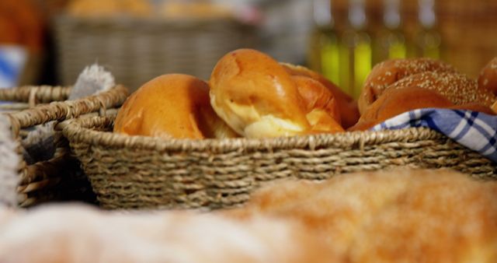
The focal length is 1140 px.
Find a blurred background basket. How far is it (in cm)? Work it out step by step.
Position in the image: (146, 46)
Opposite edges: (56, 47), (255, 41)
Size in pixels = sqrt((255 - 56)^2 + (47 - 41)^2) = 199 px
Actual size: about 40.5 cm
Distance from the camera = focal length * actual size / size in pixels = 1140 * 40.5 / 199 = 232.0 cm
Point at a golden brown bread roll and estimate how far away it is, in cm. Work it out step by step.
Position in the image: (172, 110)
Opposite edges: (120, 110), (235, 135)
Size in pixels = sqrt((235 - 120)^2 + (135 - 110)^2) = 118 px
Actual size: about 9.9 cm
Distance from the camera = focal length * actual size / size in pixels = 1140 * 9.9 / 118 = 95.6 cm
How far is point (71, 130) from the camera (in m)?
0.949
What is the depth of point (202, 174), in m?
0.904
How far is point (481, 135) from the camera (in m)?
0.923
